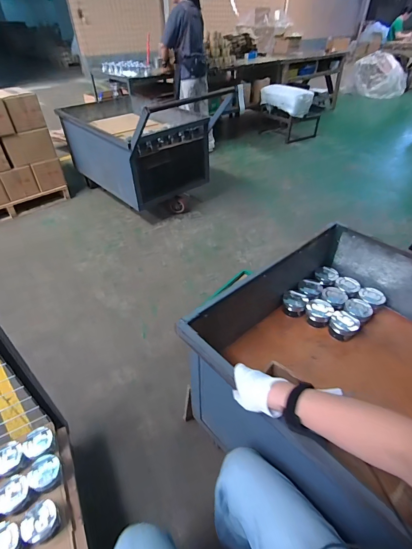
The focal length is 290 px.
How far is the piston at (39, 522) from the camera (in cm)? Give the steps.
Edge pixels: (40, 501), (40, 544)
True size ≈ 11.5 cm
Size in the image = 544 - 501 = 43 px
Distance from the camera = focal length * true size / size in the image = 290 * 11.5 / 43 = 77.6 cm
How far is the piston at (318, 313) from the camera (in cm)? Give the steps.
Edge pixels: (305, 311), (334, 311)
True size ≈ 9.8 cm
Size in the image = 334 - 305 = 29 px
Distance from the camera = focal length * true size / size in the image = 290 * 9.8 / 29 = 98.0 cm
